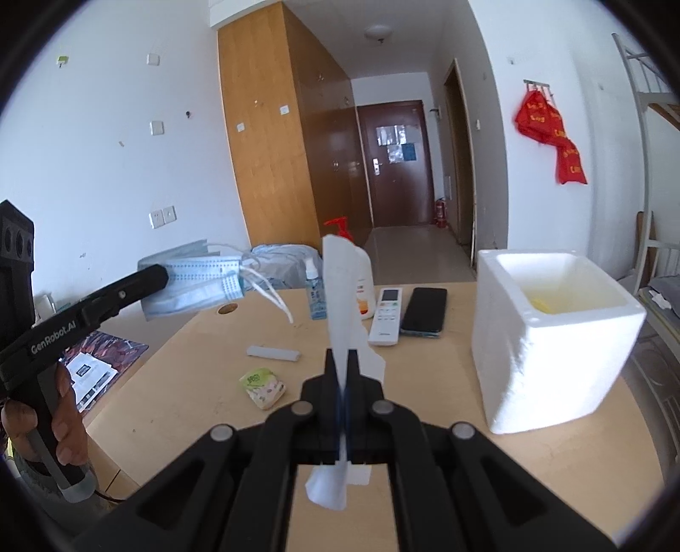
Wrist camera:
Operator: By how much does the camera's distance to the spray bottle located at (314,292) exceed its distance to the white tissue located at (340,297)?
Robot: 16.0 inches.
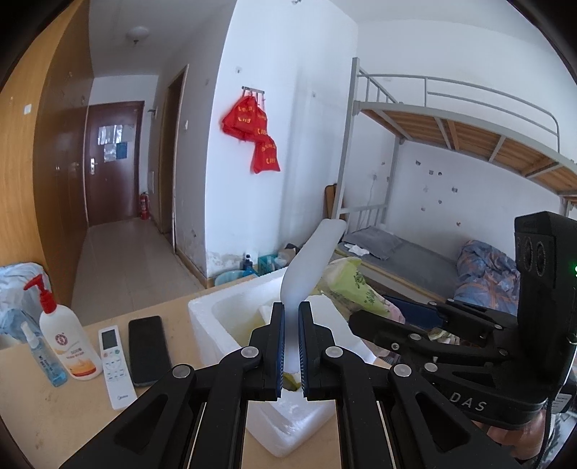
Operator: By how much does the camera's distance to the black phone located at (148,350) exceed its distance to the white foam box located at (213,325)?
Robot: 3.8 inches.
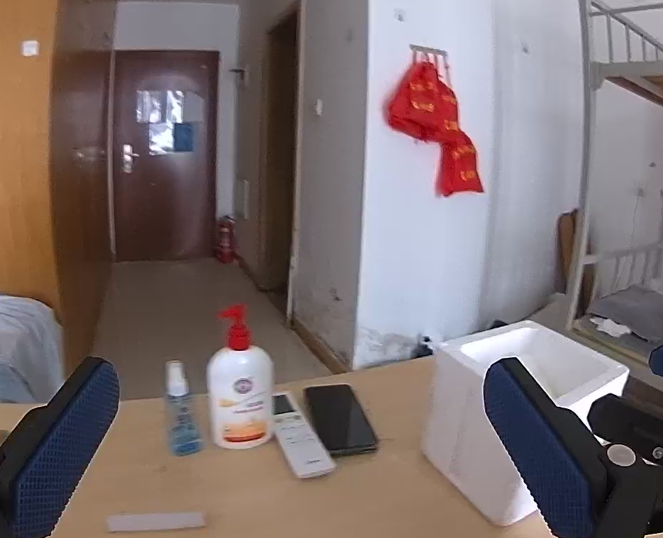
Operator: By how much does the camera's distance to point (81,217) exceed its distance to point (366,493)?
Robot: 65.1 inches.
